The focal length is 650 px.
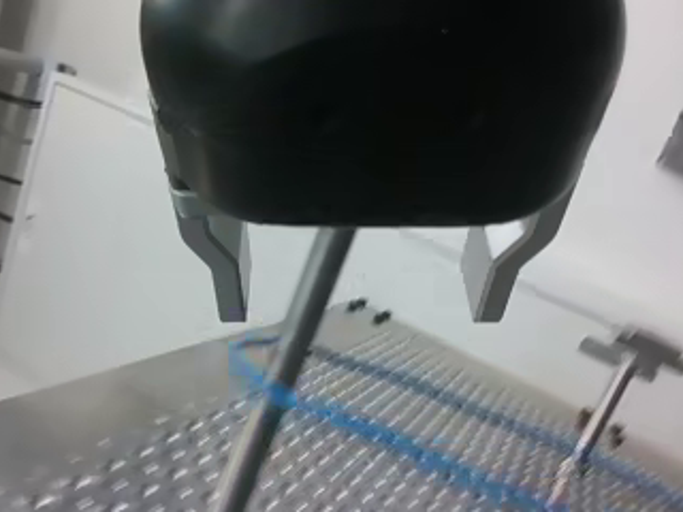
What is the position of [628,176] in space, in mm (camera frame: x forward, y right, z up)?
(1261, 541, 150)

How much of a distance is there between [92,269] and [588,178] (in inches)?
41.95

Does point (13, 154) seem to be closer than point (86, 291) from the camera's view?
No

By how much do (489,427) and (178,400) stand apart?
25.2cm

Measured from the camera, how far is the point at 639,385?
1024mm

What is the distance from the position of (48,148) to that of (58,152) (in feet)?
0.12

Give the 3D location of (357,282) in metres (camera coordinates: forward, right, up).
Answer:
(1.190, 0.029, -0.049)

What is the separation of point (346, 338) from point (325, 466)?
225 millimetres

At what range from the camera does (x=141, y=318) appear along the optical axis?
4.580ft

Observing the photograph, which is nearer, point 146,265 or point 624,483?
point 624,483

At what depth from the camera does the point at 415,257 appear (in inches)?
45.08

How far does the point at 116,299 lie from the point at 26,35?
90.3 centimetres

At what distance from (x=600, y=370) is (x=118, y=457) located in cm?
91.4

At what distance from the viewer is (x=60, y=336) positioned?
1.49 metres

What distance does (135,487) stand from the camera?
269 millimetres

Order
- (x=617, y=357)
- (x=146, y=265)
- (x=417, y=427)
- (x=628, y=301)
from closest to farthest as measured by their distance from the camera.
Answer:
(x=417, y=427) < (x=617, y=357) < (x=628, y=301) < (x=146, y=265)

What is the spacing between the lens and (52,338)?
4.927 feet

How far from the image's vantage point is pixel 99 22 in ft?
5.65

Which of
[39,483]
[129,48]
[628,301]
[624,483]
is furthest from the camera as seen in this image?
[129,48]

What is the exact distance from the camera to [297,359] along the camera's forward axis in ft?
0.67

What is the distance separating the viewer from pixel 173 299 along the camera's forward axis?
1.36 m

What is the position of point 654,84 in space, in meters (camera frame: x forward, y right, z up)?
(1.242, 0.577, 0.317)

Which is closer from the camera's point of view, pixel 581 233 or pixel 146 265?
pixel 581 233
